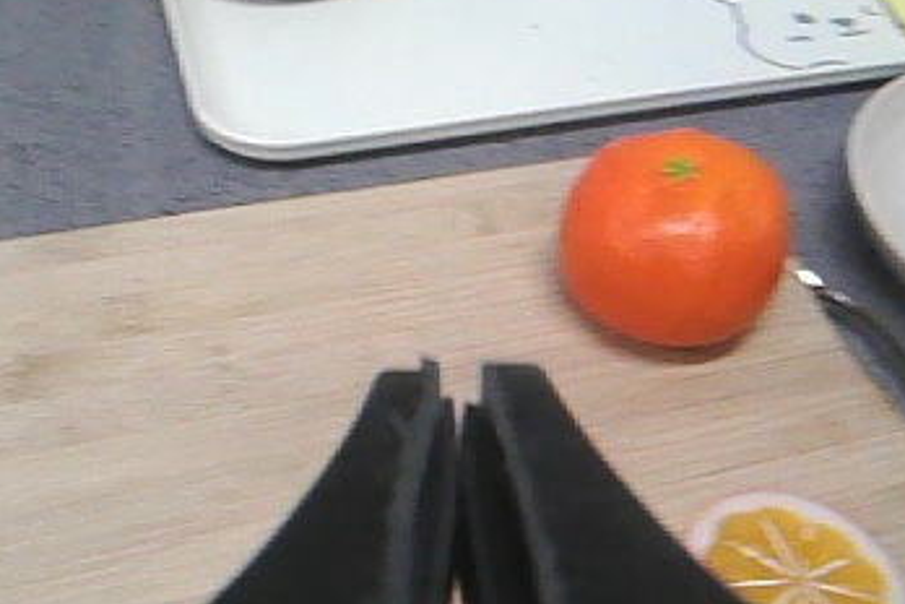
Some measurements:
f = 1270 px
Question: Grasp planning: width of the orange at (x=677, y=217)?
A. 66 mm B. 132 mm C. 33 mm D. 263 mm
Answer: A

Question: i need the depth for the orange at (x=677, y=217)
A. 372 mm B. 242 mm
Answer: A

